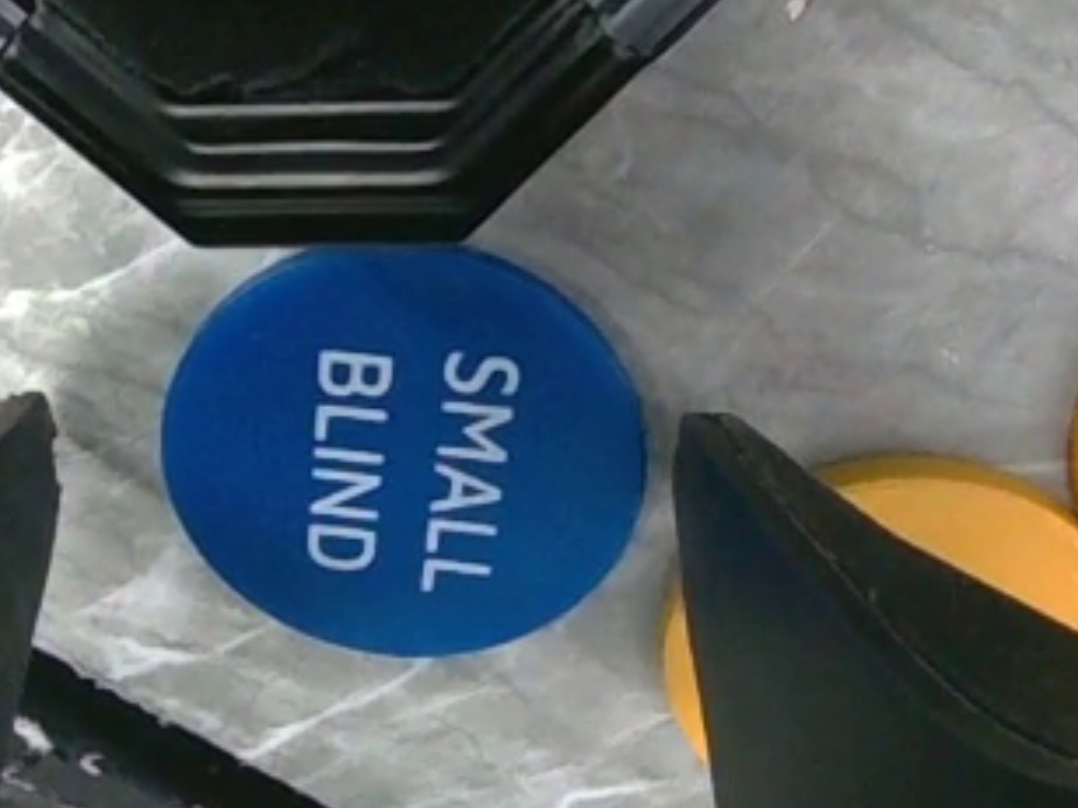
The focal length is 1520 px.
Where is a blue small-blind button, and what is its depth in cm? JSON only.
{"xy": [404, 421], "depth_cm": 15.1}
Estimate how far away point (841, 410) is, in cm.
15.0
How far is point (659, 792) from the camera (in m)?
0.175
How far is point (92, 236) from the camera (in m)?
0.148
